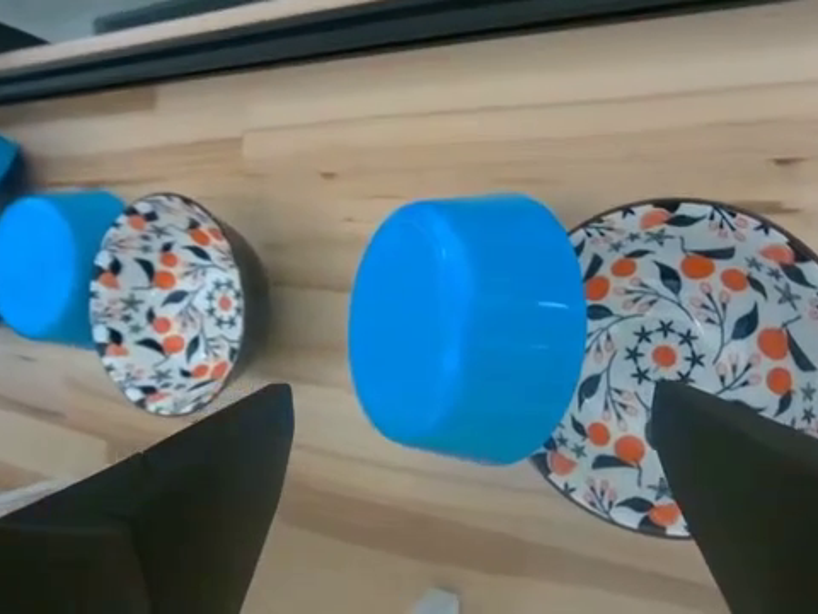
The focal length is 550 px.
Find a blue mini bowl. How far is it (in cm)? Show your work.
Location: (51, 227)
Endpoints: (33, 339), (63, 193)
Apparent size = √((63 − 33)² + (339 − 193)²) = 149 px
Real size ≈ 9.8 cm
Distance = focal length × real size / apparent size = 550 × 9.8 / 149 = 36.2 cm
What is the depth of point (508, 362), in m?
0.190
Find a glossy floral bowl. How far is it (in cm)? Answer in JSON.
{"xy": [178, 304], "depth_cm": 34.7}
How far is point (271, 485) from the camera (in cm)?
9.4
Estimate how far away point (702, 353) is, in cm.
22.9
